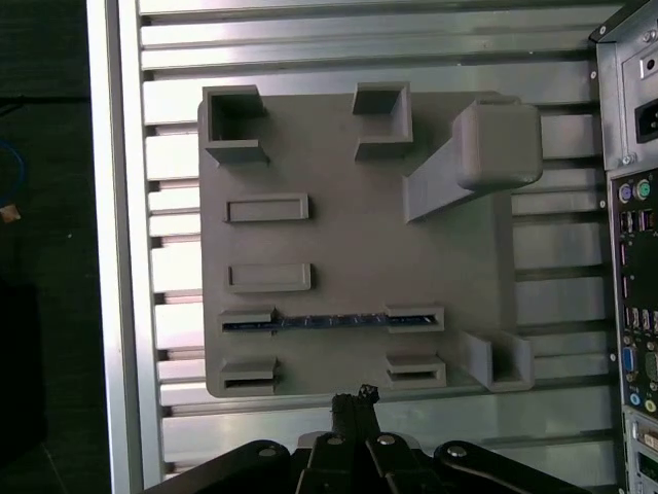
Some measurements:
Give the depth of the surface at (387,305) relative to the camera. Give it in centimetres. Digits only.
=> 28.0
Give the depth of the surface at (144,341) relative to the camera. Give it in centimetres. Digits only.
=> 28.5
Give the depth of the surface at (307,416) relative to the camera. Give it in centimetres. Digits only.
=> 28.5
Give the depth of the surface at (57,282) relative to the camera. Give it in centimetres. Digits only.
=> 110.7
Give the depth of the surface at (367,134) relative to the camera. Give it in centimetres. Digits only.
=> 28.4
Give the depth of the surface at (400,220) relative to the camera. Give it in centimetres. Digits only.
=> 28.4
